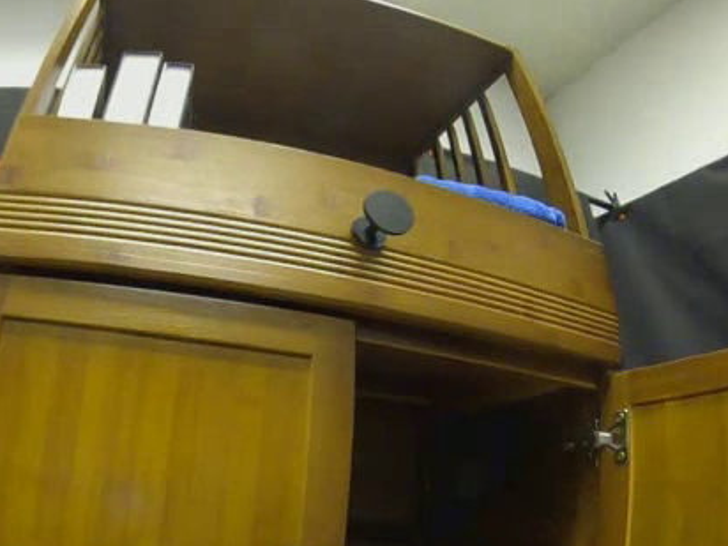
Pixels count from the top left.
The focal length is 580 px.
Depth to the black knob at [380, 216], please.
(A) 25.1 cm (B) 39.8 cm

(B) 39.8 cm

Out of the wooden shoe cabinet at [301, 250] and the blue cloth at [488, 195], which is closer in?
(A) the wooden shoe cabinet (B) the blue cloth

(A) the wooden shoe cabinet

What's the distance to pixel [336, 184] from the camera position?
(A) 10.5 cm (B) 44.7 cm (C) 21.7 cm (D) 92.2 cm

(B) 44.7 cm

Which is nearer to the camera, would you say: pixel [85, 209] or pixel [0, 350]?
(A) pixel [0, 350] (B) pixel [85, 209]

(A) pixel [0, 350]

